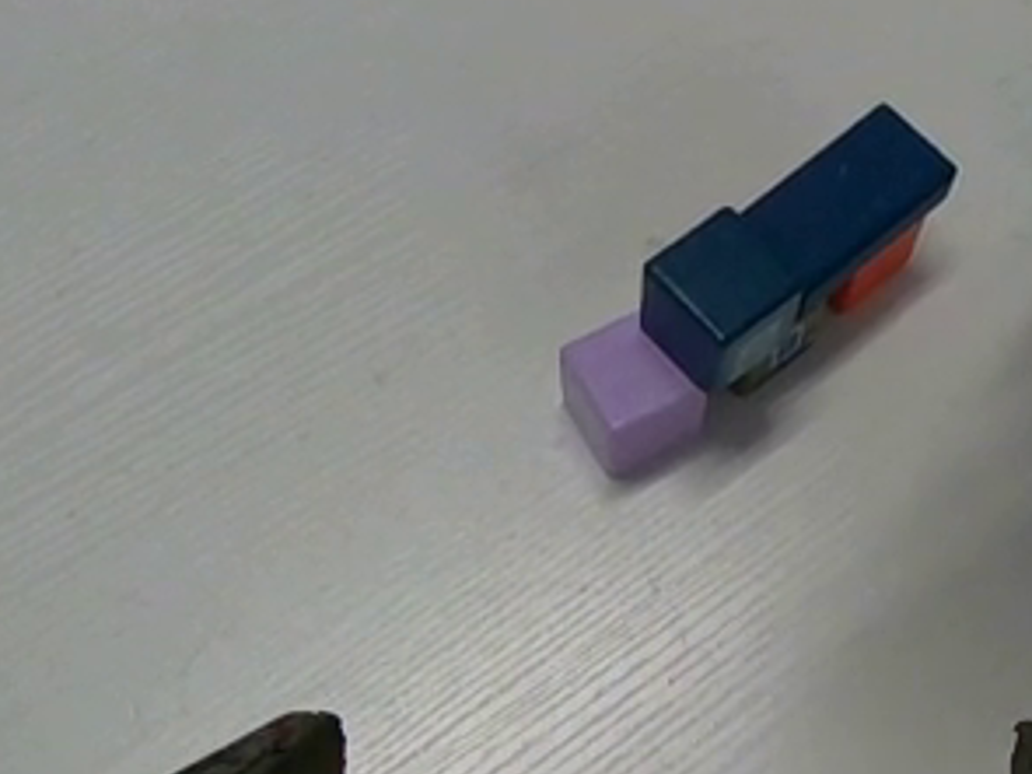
**Question:** To drag a cursor across this photo from the purple cube located at (631, 404) to the blue brick located at (879, 176), which way would you move the mouse, right or left?
**Answer:** right

**Question:** Suppose someone rolled the blue brick located at (879, 176) directly at the purple cube located at (631, 404). Would it head toward the right or left of the photo?
**Answer:** left

